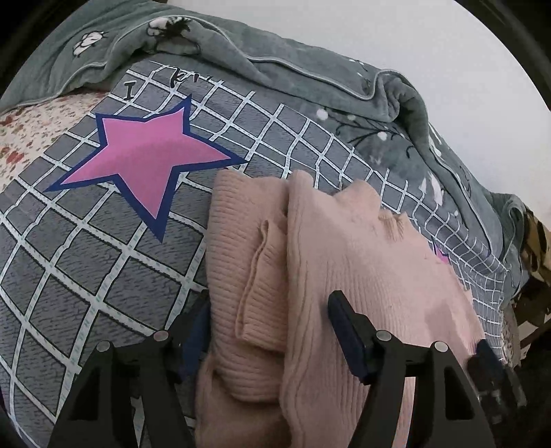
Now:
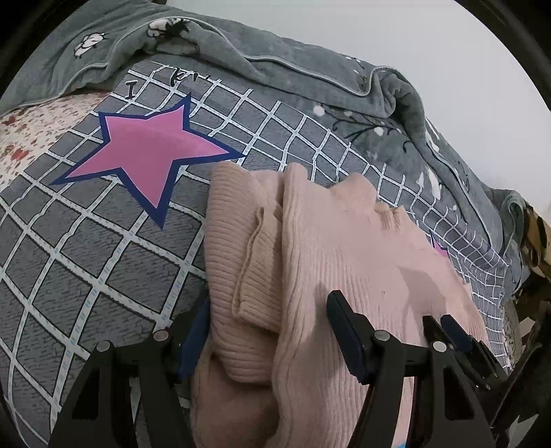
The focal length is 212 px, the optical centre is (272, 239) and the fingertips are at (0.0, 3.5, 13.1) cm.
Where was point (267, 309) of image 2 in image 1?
[271, 330]
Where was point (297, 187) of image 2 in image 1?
[301, 195]
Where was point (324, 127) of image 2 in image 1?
[328, 132]
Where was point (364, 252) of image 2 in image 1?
[370, 265]
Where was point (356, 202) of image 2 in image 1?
[361, 210]
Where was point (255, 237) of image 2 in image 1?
[259, 253]
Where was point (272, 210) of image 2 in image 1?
[277, 220]
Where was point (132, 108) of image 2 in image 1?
[131, 109]
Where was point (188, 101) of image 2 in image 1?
[188, 103]
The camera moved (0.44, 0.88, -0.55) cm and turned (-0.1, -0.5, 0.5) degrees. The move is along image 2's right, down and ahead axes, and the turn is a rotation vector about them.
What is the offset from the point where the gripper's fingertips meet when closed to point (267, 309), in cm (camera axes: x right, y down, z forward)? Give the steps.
Same point in image 1: (271, 330)
Lens distortion: too large to triangulate
Depth by eye ≈ 10.2 cm
Right of the camera = (x - centre x) · depth / focal length = (267 - 272) · 10.2 / 212 = -0.2 cm
Down from the camera = (y - centre y) · depth / focal length = (309 - 239) · 10.2 / 212 = 3.4 cm
From the fingertips = (right, down, depth) - fingertips = (-0.2, 3.4, 10.2) - (0.0, 3.5, 13.1) = (-0.2, -0.1, -2.9) cm
Would the fingertips close on that exact spot? maybe
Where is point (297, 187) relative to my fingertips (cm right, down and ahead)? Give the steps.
Same point in image 1: (301, 195)
Lens distortion: small
Corrected for the turn = (301, 195) rotated by (0.1, 0.5, -0.5) degrees = (303, 194)
Parallax in y = 194 - 187 = 7 px, too small to triangulate
Depth by eye ≈ 15.9 cm
Right of the camera = (x - centre x) · depth / focal length = (297 - 272) · 15.9 / 212 = 1.9 cm
Down from the camera = (y - centre y) · depth / focal length = (187 - 239) · 15.9 / 212 = -3.9 cm
From the fingertips = (right, down, depth) - fingertips = (1.9, -3.9, 15.9) - (0.0, 3.5, 13.1) = (1.9, -7.4, 2.8) cm
Would the fingertips close on that exact spot? no
